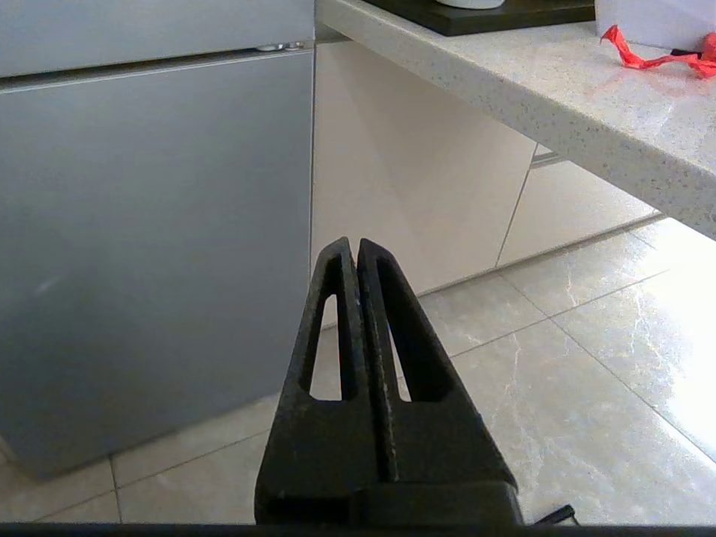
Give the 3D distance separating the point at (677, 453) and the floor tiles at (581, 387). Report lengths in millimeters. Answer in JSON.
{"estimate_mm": 228}

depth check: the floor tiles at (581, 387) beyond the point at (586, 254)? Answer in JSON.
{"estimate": false}

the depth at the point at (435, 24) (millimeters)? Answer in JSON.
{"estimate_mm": 568}

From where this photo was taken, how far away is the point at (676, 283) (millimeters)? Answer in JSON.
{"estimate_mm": 1562}

